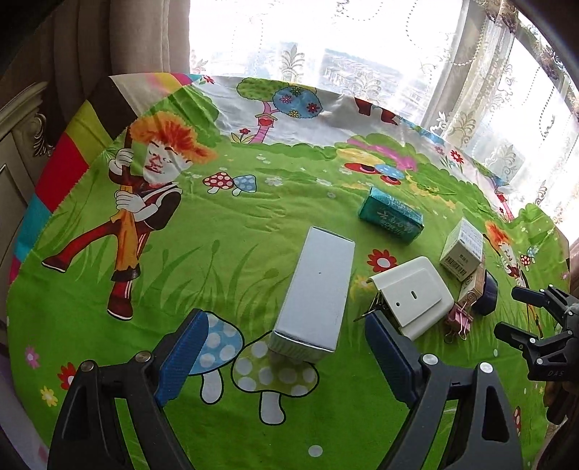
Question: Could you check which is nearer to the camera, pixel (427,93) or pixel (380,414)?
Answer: pixel (380,414)

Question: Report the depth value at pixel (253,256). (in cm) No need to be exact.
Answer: 19 cm

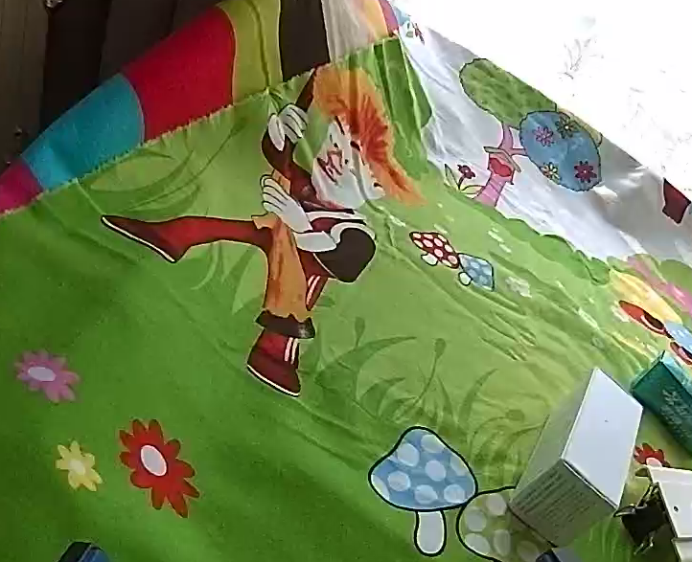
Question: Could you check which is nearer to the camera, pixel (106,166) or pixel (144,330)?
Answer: pixel (144,330)

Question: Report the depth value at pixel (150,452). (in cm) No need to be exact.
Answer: 19 cm

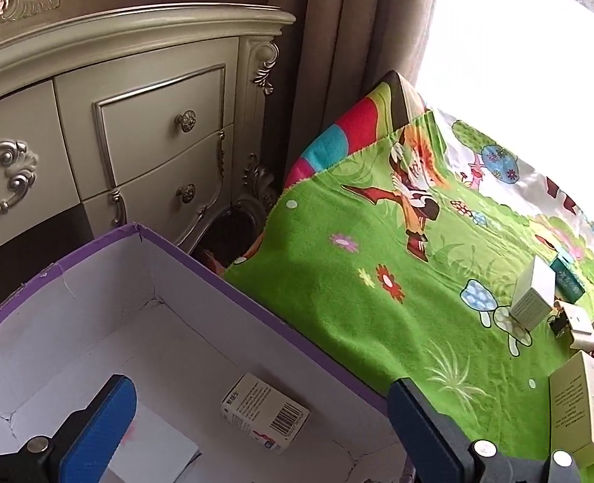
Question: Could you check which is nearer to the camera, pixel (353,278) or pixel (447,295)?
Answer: pixel (353,278)

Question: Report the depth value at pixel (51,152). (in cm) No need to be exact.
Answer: 24 cm

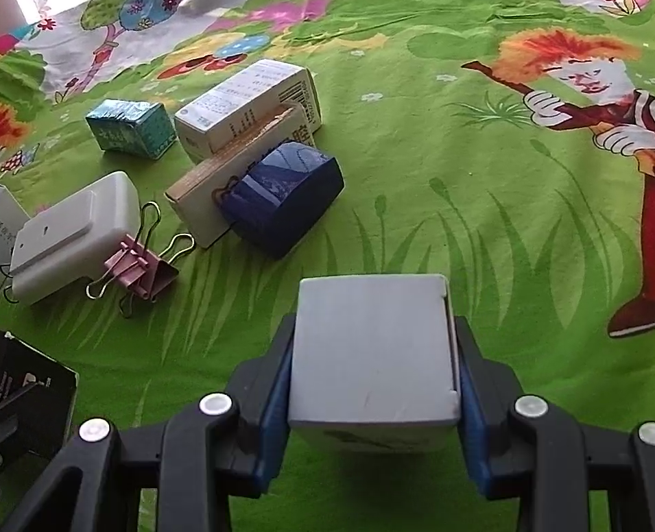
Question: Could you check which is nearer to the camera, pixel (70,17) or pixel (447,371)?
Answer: pixel (447,371)

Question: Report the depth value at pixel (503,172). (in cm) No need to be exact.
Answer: 19 cm

